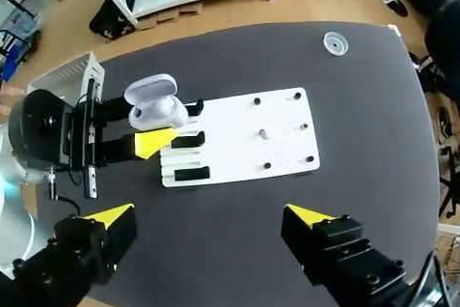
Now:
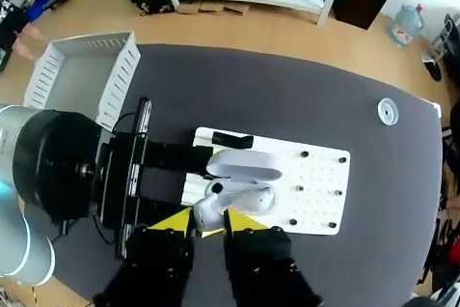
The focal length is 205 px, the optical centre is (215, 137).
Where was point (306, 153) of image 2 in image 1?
[258, 100]
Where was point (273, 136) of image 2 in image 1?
[224, 96]
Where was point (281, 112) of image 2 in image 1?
[227, 74]
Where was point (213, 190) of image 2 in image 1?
[134, 116]
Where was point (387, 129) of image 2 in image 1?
[339, 59]
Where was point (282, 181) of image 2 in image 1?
[243, 130]
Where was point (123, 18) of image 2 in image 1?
[91, 49]
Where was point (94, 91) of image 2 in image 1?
hidden
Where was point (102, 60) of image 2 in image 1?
[75, 85]
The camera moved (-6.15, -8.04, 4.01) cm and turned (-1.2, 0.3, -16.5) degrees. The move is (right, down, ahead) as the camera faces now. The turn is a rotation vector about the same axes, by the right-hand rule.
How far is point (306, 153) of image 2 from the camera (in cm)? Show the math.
Same point in image 1: (258, 100)
Lens distortion: too large to triangulate
Estimated depth ≈ 33.4 cm
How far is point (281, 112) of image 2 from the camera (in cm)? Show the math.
Same point in image 1: (227, 74)
Lens distortion: small
Without the rotation = (227, 74) rotated by (1.2, -0.3, 16.5) degrees = (244, 75)
Parallax in x = 244 − 281 = -37 px
Pixels from centre = 244 − 215 = 29 px
Depth = (focal length × move right − pixels from centre × move ahead) / parallax = (205 × (-6.15) − 29 × 4.01) / (-37) = (-1260.75 − 116.29) / (-37) = -1377.04 / (-37) = 37.2 cm
